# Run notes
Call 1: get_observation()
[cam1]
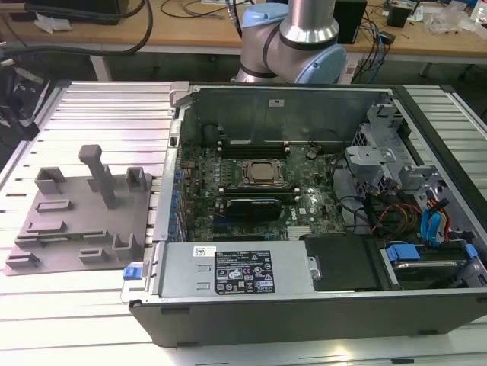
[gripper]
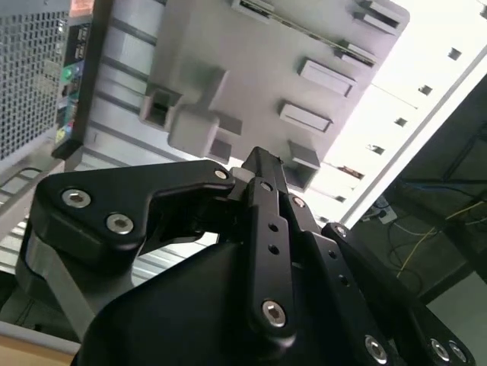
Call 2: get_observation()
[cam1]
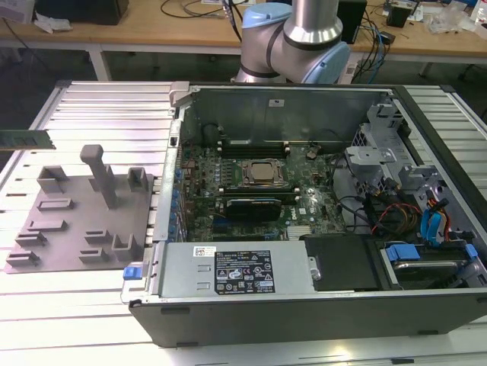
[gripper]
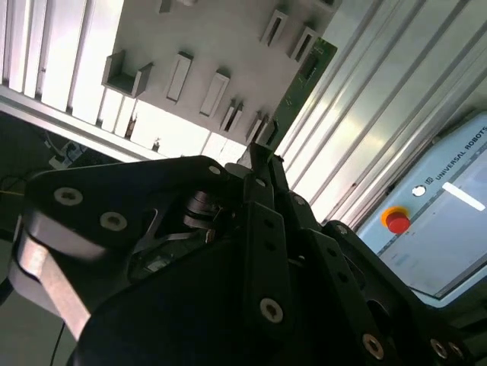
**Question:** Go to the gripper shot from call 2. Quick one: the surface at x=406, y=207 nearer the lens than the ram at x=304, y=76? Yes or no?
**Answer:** no

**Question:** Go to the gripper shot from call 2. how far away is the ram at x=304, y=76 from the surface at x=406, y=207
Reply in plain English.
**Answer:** It comes to 325 mm.

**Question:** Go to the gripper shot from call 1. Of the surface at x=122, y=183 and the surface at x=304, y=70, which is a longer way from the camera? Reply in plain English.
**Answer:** The surface at x=304, y=70 is the more distant one.

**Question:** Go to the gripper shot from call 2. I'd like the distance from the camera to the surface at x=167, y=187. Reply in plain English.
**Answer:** I'd estimate 97 mm.

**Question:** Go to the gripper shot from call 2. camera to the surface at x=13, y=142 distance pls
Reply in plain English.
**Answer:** About 1324 mm from the camera.

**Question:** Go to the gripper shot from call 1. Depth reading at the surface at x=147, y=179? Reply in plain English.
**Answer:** The camera is 94 mm from the surface at x=147, y=179.

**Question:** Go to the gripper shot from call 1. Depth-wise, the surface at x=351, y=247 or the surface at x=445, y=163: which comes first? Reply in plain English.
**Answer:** Looks like the surface at x=351, y=247.

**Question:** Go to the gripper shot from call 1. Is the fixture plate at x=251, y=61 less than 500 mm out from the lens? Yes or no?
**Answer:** yes

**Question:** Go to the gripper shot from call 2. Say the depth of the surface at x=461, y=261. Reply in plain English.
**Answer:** The surface at x=461, y=261 sits about 470 mm away.

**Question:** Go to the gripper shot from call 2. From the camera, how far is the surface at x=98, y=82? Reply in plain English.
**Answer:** Its depth is about 371 mm.

